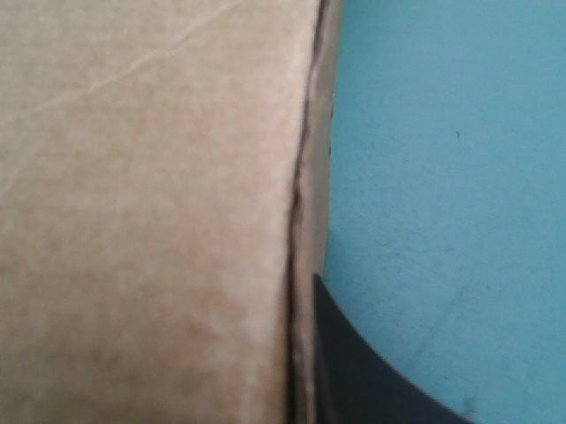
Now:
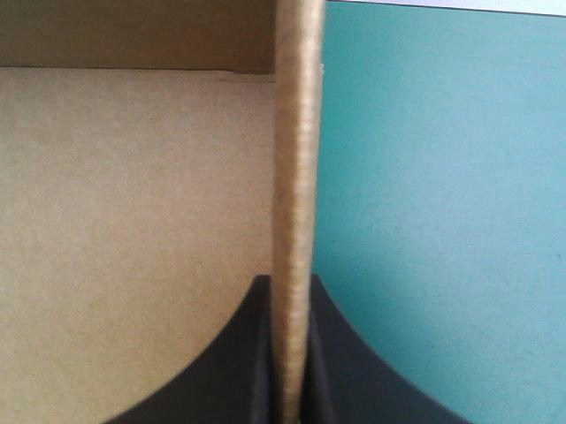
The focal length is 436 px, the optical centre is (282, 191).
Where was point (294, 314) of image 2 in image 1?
moved
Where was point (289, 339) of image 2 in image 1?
moved
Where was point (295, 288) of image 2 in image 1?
moved
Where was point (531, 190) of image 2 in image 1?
[429, 52]
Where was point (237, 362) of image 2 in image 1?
on the gripper
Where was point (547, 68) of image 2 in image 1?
out of view
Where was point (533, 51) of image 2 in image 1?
out of view
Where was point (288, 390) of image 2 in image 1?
moved
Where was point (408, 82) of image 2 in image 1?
out of view
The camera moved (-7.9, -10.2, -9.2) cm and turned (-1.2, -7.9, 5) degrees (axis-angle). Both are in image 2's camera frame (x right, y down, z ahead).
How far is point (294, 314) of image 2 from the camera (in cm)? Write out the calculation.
In image 1: it moved, so can't triangulate
Depth by eye ≈ 7.8 cm
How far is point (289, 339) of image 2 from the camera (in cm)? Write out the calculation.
In image 1: it moved, so can't triangulate
Depth by eye ≈ 8.1 cm
